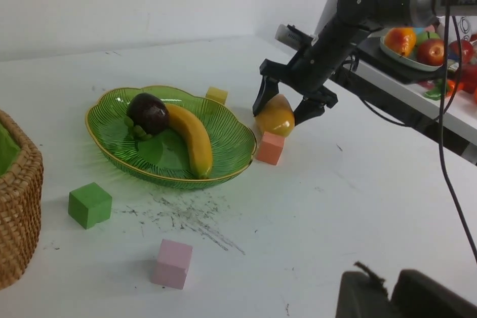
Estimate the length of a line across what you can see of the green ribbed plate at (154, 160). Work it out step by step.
Physical size ≈ 24.8 cm
Edges: (88, 110), (249, 163)
Apparent size = √((249 − 88)² + (163 − 110)²) = 169 px
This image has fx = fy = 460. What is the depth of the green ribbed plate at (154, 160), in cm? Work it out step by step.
Distance from the camera = focal length × physical size ÷ apparent size = 460 × 24.8 ÷ 169 = 67.5 cm
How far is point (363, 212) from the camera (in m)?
0.710
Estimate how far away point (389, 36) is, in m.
1.311
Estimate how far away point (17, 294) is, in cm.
44.7
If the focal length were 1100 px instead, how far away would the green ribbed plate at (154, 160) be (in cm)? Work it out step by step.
Distance from the camera = focal length × physical size ÷ apparent size = 1100 × 24.8 ÷ 169 = 161.4 cm
